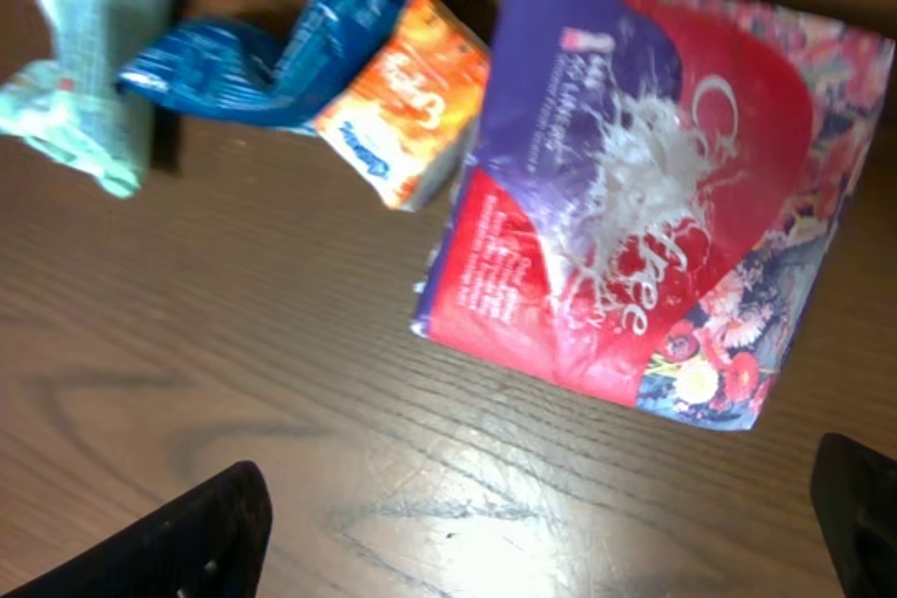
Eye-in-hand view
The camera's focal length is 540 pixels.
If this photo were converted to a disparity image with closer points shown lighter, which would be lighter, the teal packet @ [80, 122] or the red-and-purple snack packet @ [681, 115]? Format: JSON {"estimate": "the red-and-purple snack packet"}
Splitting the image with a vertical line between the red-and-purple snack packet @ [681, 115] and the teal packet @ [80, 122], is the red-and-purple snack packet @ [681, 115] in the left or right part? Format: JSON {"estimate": "right"}
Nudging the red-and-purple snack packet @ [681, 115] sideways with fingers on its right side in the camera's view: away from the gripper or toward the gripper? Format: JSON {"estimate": "toward the gripper"}
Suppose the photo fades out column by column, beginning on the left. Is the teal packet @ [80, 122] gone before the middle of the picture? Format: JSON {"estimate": "yes"}
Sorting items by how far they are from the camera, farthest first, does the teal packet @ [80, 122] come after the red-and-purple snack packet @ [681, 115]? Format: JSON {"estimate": "no"}
